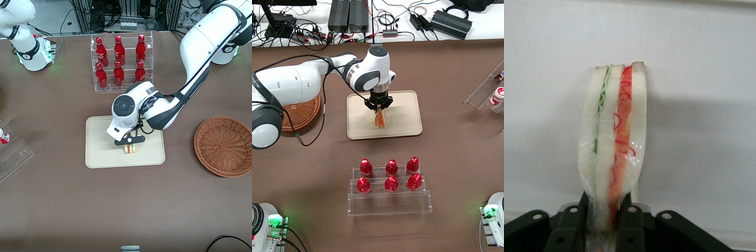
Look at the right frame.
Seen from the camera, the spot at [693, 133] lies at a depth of 21.8 centimeters.
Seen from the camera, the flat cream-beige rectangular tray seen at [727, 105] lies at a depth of 20.9 centimeters.
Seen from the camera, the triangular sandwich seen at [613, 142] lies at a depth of 13.4 centimeters.
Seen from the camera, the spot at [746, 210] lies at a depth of 24.5 centimeters.
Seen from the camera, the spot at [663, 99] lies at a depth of 20.8 centimeters.
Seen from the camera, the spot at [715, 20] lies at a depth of 18.7 centimeters.
